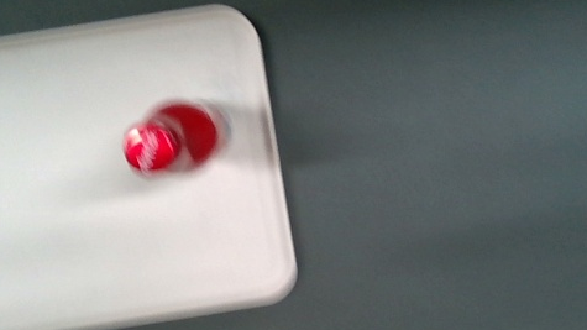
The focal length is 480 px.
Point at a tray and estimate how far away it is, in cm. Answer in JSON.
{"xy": [25, 231], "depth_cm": 43.1}
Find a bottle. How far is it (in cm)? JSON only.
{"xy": [166, 139], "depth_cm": 25.5}
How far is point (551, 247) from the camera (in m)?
0.470
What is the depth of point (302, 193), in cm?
44.2
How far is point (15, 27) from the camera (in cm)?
39.5
